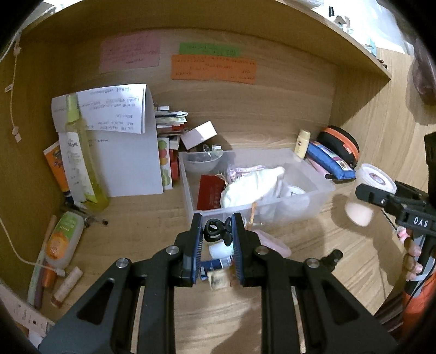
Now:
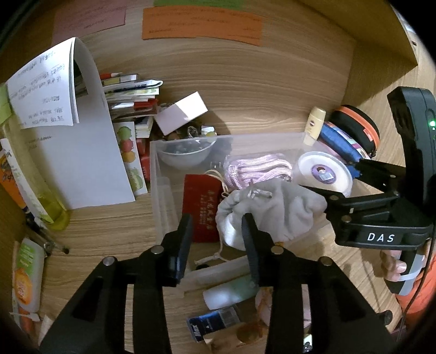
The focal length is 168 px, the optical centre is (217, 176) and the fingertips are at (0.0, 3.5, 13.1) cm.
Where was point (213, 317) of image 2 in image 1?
[215, 262]
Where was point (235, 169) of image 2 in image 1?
[234, 173]
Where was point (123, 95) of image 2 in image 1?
[162, 120]
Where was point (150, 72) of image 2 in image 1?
[175, 104]
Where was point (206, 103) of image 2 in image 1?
[215, 129]
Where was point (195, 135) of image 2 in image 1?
[208, 150]
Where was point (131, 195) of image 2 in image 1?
[161, 188]
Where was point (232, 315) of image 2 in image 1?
[228, 261]
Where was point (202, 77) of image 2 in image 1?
[212, 108]
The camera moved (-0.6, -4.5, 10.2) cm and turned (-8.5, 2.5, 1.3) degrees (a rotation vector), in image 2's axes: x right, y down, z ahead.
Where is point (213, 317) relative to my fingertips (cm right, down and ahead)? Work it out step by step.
Match in image 1: (215, 262)
Lens distortion: too large to triangulate
Estimated depth ≈ 11.2 cm
Right of the camera ≈ -0.4 cm
Down from the camera ≈ 12.9 cm
From the fingertips = (right, down, depth) - fingertips = (-0.4, 12.9, 11.2) - (0.0, 3.5, 13.1) = (-0.4, 9.4, -1.9) cm
If I closed now, would that point be between the fingertips? no
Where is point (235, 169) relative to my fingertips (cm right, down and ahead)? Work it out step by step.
Match in image 1: (234, 173)
Lens distortion: small
With the camera's turn undone = (234, 173) rotated by (8.5, -2.5, -1.3) degrees = (226, 148)
Parallax in y = 148 - 169 = -21 px
Pixels from centre = 148 - 176 = -28 px
Depth = (focal length × move down - pixels from centre × move ahead) / parallax = (168 × (-4.5) - (-28) × 10.2) / (-21) = (-756 - (-285.6)) / (-21) = -470.4 / (-21) = 22.4 cm
Right of the camera = (x - centre x) × depth / focal length = (235 - 217) × 22.4 / 168 = 2.4 cm
Down from the camera = (y - centre y) × depth / focal length = (169 - 176) × 22.4 / 168 = -0.9 cm
From the fingertips = (right, down, depth) - fingertips = (2.4, -0.9, 22.4) - (0.0, 3.5, 13.1) = (2.4, -4.4, 9.3) cm
If I closed now, would that point be between the fingertips? no
